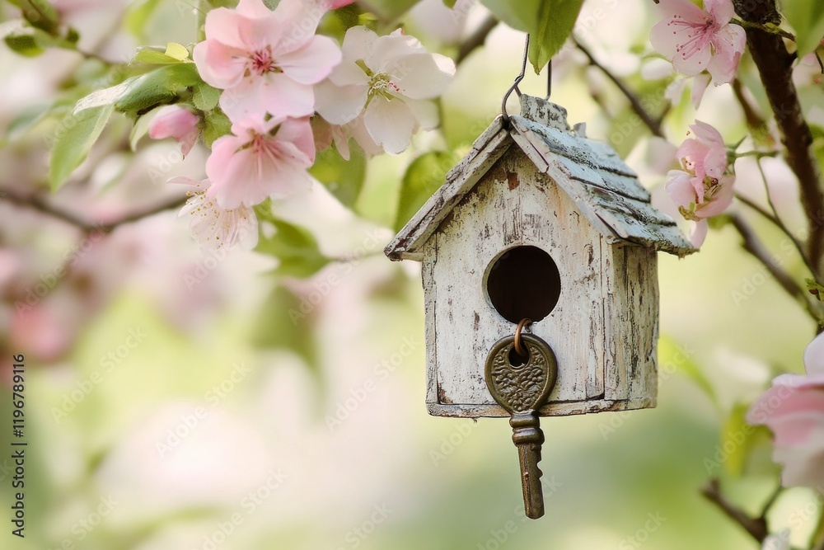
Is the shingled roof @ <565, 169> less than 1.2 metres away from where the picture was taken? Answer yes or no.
yes
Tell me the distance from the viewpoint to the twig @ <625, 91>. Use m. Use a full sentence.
From the viewpoint of this photo, the twig @ <625, 91> is 0.570 metres away.
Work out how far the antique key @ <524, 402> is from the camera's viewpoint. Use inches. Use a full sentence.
The z-distance from the camera to the antique key @ <524, 402> is 18.7 inches.
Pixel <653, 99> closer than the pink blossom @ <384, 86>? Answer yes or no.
no
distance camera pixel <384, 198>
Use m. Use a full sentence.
Relative to the camera, pixel <384, 198> sits at a depth of 0.669 metres.
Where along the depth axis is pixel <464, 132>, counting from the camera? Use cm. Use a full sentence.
Along the camera's viewing axis, pixel <464, 132> is 62.1 centimetres out.
